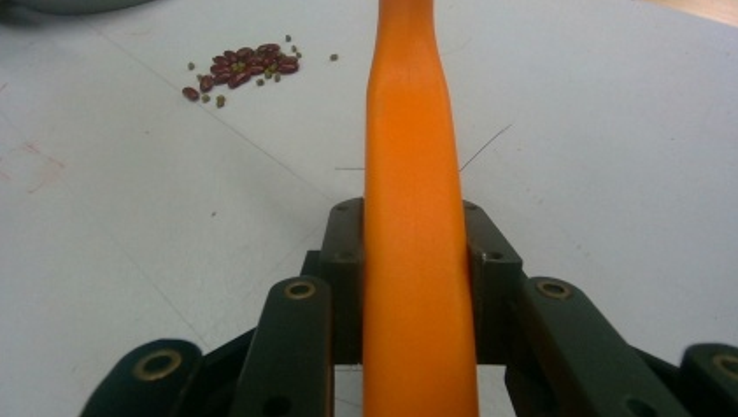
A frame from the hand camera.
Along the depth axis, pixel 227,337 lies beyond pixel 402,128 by 7.4 cm.
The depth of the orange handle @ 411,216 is 8.6 cm.
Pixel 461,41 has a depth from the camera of 28.4 cm.
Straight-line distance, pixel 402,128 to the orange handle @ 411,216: 2.5 cm.
